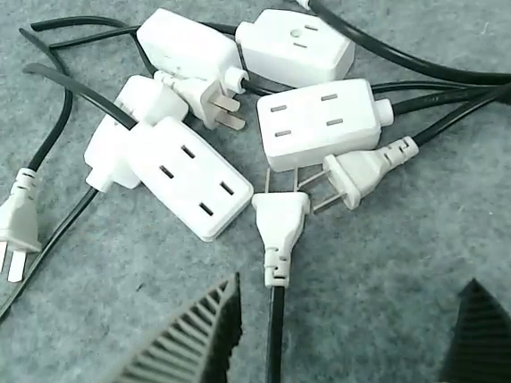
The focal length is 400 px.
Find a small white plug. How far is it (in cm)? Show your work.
Pixel: (19, 216)
Edge pixels: (20, 169), (20, 280)
Span in pixels = 280 - 169 = 111 px
Actual span: about 4.8 cm
Depth = focal length * actual span / span in pixels = 400 * 4.8 / 111 = 17.3 cm
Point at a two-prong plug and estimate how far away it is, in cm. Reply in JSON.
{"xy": [280, 210], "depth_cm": 14.7}
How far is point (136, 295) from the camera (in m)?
0.165
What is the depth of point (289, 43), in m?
0.160
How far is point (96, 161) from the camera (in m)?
0.162
